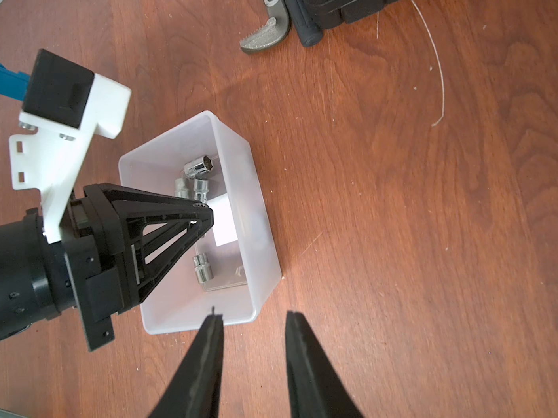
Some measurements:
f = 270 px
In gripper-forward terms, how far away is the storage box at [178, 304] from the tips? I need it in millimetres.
112 millimeters
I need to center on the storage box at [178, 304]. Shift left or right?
left
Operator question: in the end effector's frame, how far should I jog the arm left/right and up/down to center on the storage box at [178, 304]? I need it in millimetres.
74 millimeters to the left, 122 millimeters down
